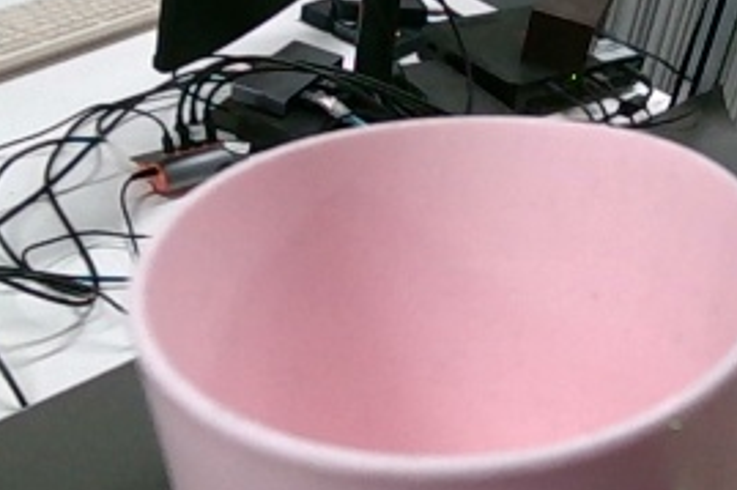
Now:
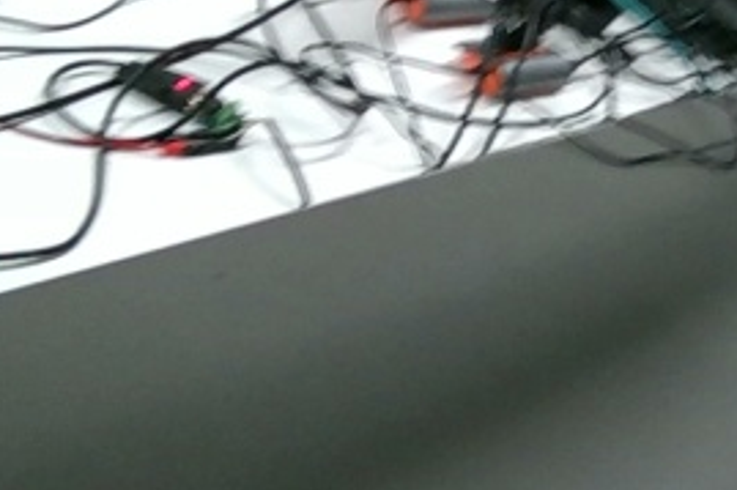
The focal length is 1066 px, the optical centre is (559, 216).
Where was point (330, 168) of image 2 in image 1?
[53, 363]
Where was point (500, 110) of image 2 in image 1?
hidden
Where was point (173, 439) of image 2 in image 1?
out of view
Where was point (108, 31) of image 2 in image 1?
out of view
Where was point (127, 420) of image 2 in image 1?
out of view
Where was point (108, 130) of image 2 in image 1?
out of view
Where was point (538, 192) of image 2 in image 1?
hidden
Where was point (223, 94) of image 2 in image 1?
out of view
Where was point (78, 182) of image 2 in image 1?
out of view
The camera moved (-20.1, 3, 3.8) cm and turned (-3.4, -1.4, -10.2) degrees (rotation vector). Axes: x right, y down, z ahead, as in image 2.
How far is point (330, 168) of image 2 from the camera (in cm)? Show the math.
In image 1: (53, 363)
Lens distortion: small
Without the rotation = (53, 363) rotated by (3.4, 1.4, 10.2) degrees = (74, 210)
Disparity in x = 74 - 330 = -256 px
Pixels from centre = 74 - 559 = -485 px
Depth = (focal length * move right - pixels from centre * move ahead) / disparity = (1066 * (-20.1) - (-485) * 3.8) / (-256) = (-21426.6 - (-1843)) / (-256) = -19583.6 / (-256) = 76.5 cm
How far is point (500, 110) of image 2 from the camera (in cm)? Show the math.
In image 1: hidden, so can't triangulate
Depth by eye: about 88.4 cm
